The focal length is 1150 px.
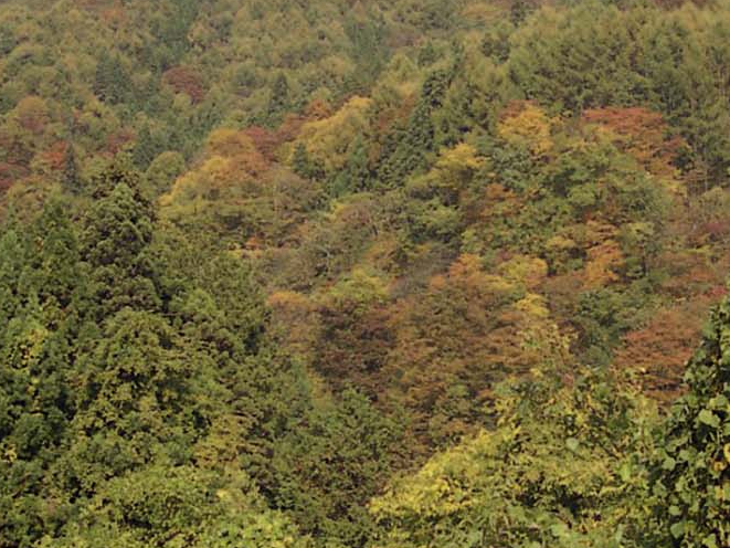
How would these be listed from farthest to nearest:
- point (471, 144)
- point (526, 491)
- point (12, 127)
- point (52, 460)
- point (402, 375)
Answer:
1. point (12, 127)
2. point (471, 144)
3. point (402, 375)
4. point (52, 460)
5. point (526, 491)

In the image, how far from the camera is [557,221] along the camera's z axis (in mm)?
47002

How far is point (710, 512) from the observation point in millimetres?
6978

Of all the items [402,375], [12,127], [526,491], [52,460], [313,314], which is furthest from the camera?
[12,127]

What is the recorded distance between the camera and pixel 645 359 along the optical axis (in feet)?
111

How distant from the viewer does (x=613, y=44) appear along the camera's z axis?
62585 millimetres

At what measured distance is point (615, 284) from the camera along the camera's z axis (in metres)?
42.4

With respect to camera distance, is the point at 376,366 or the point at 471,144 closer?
the point at 376,366

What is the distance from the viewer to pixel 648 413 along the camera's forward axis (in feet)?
58.6

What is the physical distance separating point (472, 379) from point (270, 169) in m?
34.0

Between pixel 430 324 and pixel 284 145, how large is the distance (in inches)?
1364

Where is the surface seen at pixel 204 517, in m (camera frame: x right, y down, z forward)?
(-2.94, 4.51, 22.50)

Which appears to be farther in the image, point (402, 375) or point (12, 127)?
point (12, 127)

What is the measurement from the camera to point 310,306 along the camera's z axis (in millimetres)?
47654

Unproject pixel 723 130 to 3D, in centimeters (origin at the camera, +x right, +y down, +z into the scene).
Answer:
(1725, -683, 5385)

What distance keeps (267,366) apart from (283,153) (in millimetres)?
38300

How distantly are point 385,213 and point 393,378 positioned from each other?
17584 millimetres

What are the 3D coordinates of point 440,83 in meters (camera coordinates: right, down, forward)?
(4.17, -10.59, 63.52)

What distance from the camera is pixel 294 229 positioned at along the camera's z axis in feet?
204

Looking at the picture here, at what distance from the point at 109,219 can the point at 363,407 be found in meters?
9.64

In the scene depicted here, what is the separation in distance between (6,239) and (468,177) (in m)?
23.8

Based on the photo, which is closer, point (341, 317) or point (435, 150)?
point (341, 317)

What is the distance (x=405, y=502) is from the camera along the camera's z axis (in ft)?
77.8
